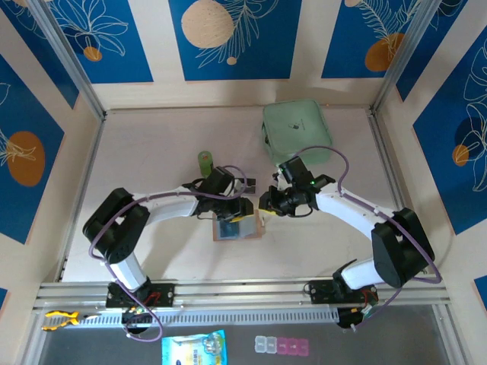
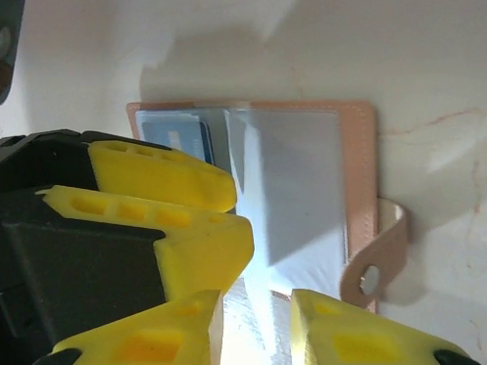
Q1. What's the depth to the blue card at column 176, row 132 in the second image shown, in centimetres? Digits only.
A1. 20

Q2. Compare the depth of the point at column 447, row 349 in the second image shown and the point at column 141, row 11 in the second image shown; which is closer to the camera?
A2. point at column 447, row 349 in the second image shown

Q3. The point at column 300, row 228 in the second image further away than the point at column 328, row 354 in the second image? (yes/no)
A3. Yes

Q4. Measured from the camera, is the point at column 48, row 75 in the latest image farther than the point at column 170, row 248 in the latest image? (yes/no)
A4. Yes

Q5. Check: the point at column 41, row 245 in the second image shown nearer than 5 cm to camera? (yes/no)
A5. No

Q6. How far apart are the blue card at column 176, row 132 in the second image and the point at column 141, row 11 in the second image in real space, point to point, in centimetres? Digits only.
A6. 7

